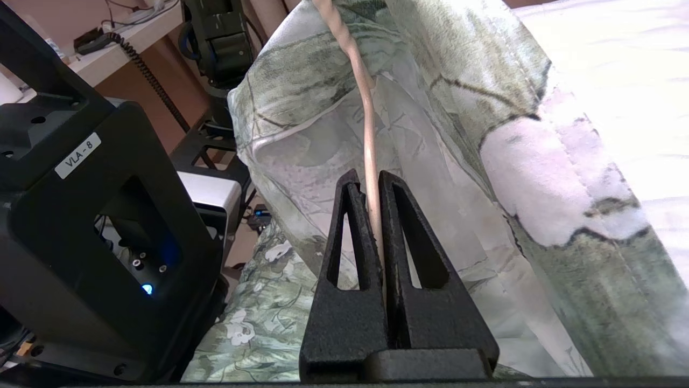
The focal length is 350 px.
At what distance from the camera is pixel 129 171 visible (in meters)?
0.285

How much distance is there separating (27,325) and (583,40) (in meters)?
0.792

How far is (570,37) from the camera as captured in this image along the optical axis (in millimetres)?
543

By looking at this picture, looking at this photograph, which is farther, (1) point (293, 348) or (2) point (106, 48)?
(2) point (106, 48)

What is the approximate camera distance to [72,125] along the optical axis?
9.18 inches

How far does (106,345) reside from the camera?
0.324 m

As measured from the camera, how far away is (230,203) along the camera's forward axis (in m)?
0.489

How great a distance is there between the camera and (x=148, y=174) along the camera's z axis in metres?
0.309

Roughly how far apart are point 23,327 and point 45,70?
11.49 inches

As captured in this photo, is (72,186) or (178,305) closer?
(72,186)

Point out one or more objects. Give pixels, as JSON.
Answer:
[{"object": "hanger", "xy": [368, 134]}]

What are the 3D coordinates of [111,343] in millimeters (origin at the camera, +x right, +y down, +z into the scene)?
(-216, 137, 319)

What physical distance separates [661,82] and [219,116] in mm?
617

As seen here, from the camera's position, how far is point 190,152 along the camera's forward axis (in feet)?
1.795

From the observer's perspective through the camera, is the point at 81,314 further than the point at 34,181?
Yes

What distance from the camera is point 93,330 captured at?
0.301 metres

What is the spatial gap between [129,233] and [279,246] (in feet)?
0.606

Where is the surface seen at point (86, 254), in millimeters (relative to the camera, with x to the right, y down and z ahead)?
(-194, 45, 259)
